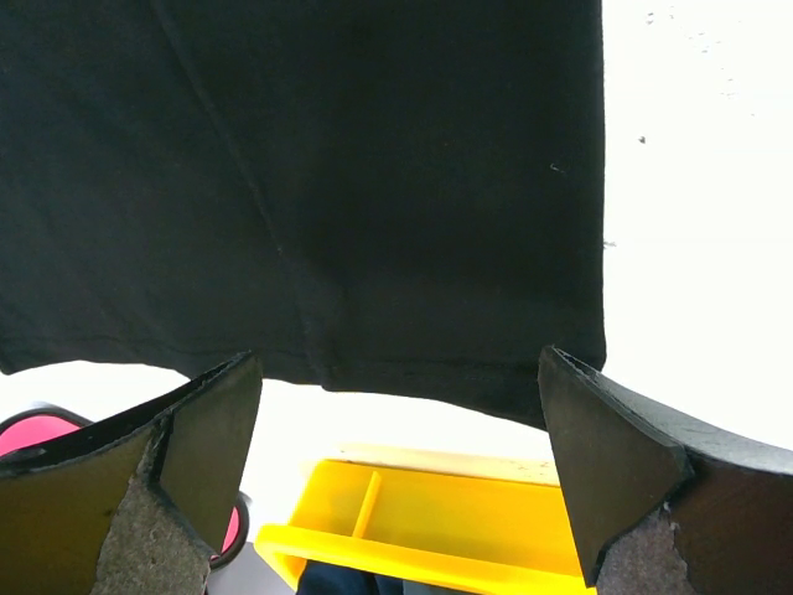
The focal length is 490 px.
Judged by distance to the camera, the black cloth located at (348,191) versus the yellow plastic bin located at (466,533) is closer.
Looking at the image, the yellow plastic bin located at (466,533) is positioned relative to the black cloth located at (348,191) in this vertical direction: down.
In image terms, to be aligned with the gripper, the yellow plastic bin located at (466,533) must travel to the left.
